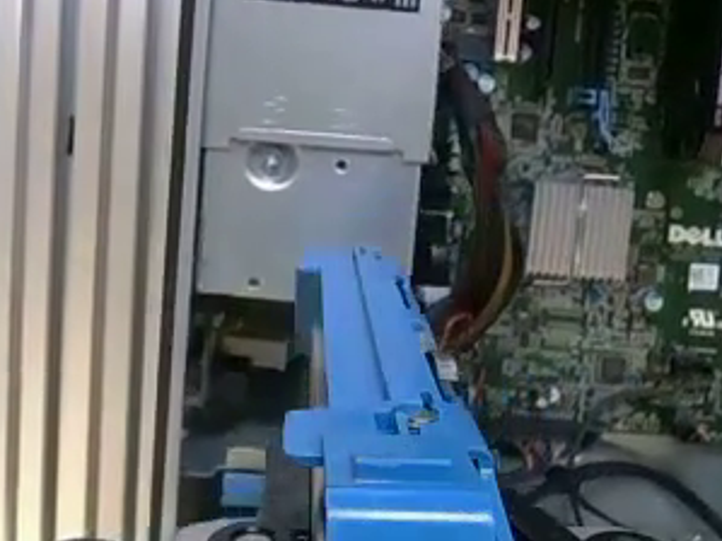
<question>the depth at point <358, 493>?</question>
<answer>11.0cm</answer>
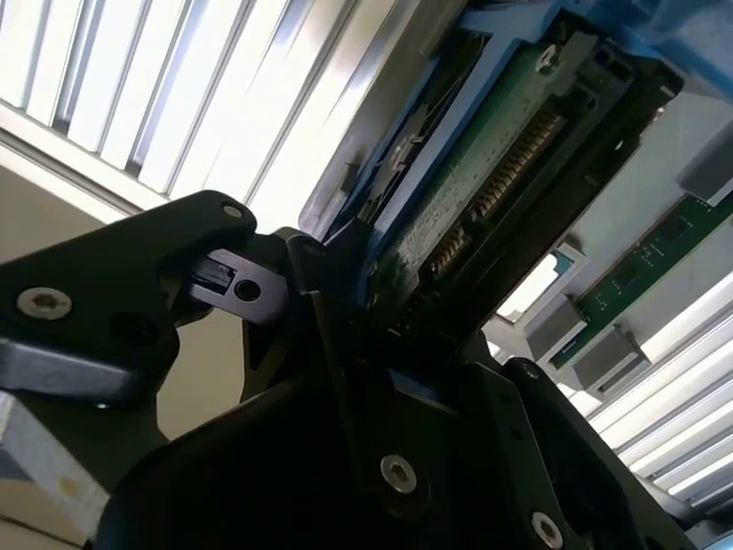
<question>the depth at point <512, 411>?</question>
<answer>8.8cm</answer>
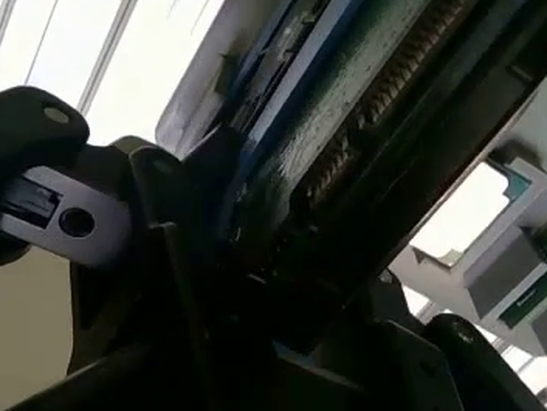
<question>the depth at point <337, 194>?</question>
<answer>8.7cm</answer>
